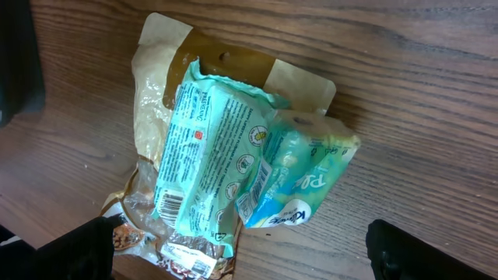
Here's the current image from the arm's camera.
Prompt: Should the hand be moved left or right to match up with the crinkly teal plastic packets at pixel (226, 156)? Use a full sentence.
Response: Measured against the claw, the crinkly teal plastic packets at pixel (226, 156) lies left.

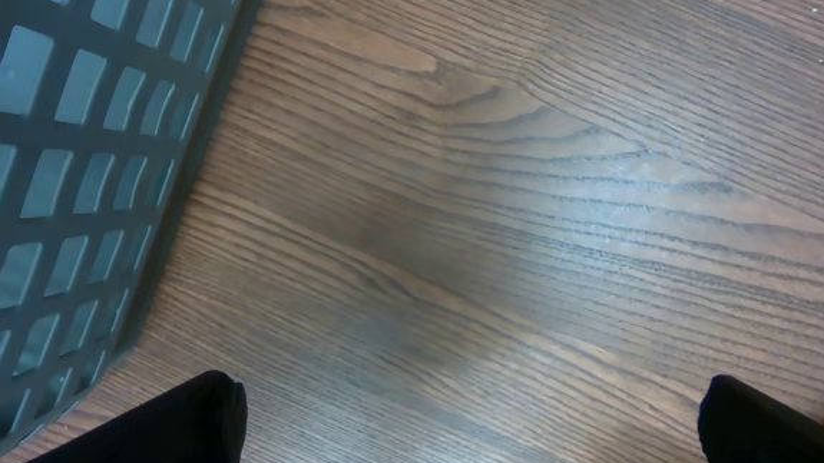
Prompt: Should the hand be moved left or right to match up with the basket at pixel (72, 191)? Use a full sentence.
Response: Measured against the claw, the basket at pixel (72, 191) lies left.

